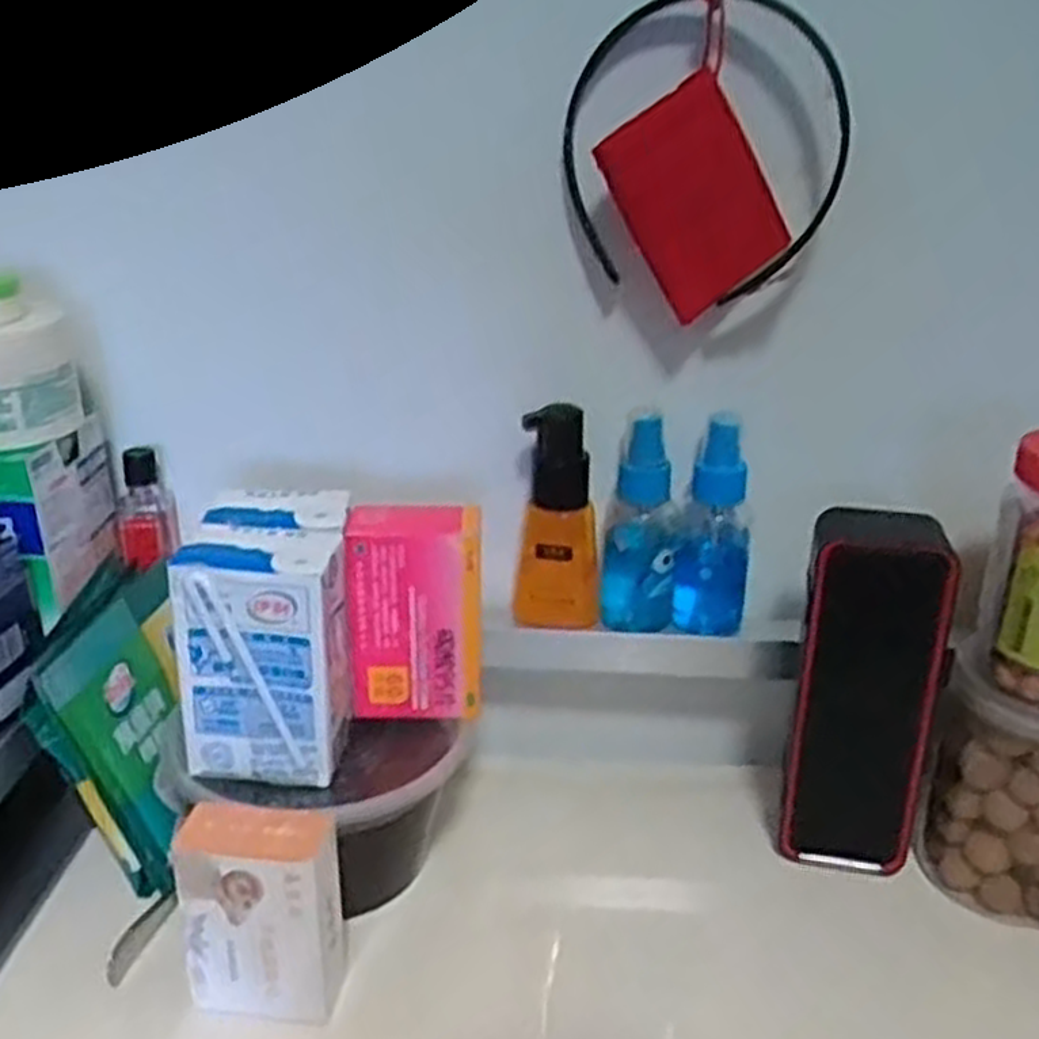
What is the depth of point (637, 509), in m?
0.540
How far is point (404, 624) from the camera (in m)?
0.484
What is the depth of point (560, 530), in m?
0.537
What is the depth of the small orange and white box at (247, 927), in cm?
43.3
